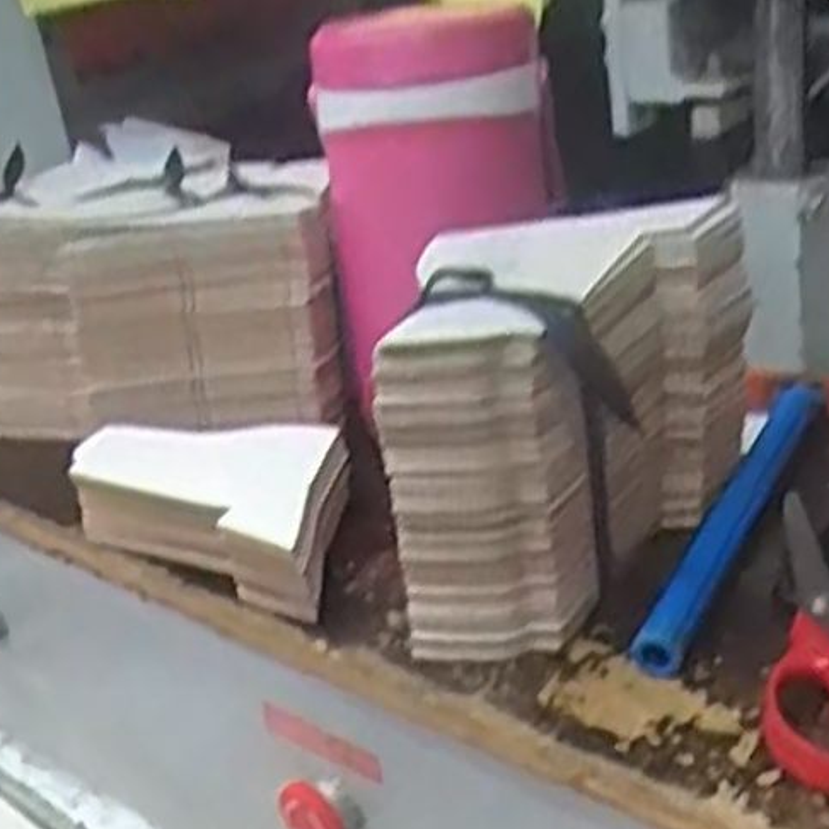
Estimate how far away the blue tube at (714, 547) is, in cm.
61.9
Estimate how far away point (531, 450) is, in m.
0.51
